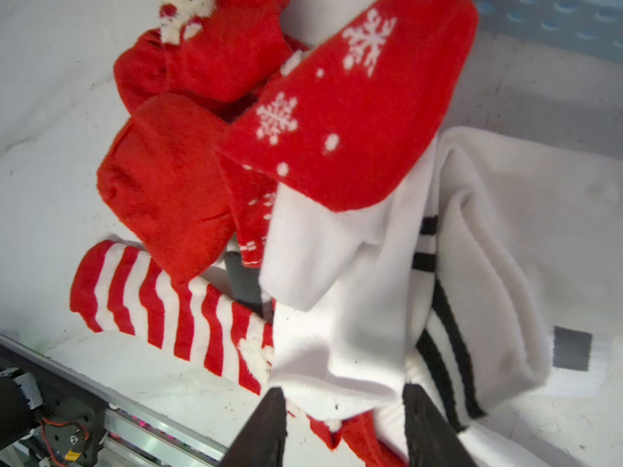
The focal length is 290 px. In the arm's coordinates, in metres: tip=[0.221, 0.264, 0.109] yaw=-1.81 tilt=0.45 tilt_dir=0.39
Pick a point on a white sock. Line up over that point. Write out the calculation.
White sock: at (340, 344)
Spot straight below the gripper: (360, 364)
Gap right in the picture ≈ -0.009 m
Gap up in the picture ≈ 0.007 m
Picture right, in the arm's axes = (cos(yaw), sin(yaw)) = (cos(-1.81), sin(-1.81)) = (-0.237, -0.972)
Picture up, in the arm's axes = (-sin(yaw), cos(yaw)) = (0.972, -0.237)
Move = gap right × picture right + gap up × picture up = -0.009 × (-0.237, -0.972) + 0.007 × (0.972, -0.237) = (0.009, 0.007) m
Target = tip + move = (0.221, 0.264) + (0.009, 0.007) = (0.230, 0.271) m
Distance to move = √(0.009² + 0.007²) = 0.011 m
Already lined up (within 0.02 m)? 0.011 < 0.02, so yes
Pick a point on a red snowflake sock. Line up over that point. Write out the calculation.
Red snowflake sock: at (340, 126)
Spot straight below the gripper: (360, 364)
Gap right in the picture ≈ -0.004 m
Gap up in the picture ≈ 0.085 m
Picture right, in the arm's axes = (cos(yaw), sin(yaw)) = (cos(-1.81), sin(-1.81)) = (-0.237, -0.972)
Picture up, in the arm's axes = (-sin(yaw), cos(yaw)) = (0.972, -0.237)
Move = gap right × picture right + gap up × picture up = -0.004 × (-0.237, -0.972) + 0.085 × (0.972, -0.237) = (0.084, -0.016) m
Target = tip + move = (0.221, 0.264) + (0.084, -0.016) = (0.305, 0.248) m
Distance to move = √(0.084² + (-0.016)²) = 0.086 m
Already lined up (within 0.02 m)? 0.086 ≥ 0.02, so no
